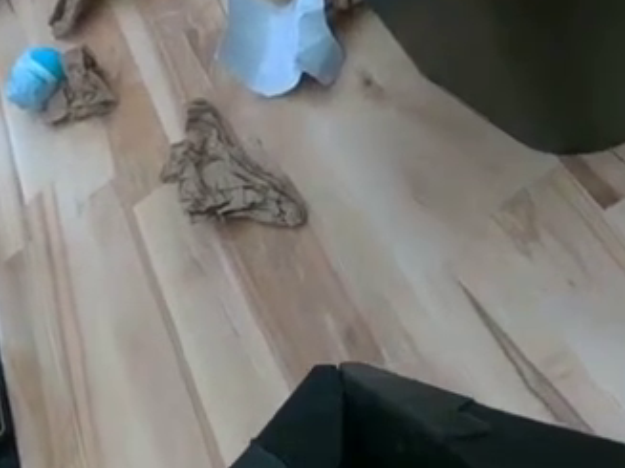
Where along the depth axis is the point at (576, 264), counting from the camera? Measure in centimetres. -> The camera is 28.0cm from the point at (576, 264).
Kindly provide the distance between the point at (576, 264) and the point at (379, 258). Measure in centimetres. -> About 9.3cm apart.
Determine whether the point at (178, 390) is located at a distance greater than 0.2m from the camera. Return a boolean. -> True
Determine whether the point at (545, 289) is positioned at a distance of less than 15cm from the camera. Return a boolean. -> False
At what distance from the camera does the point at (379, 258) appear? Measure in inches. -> That's 12.7in.
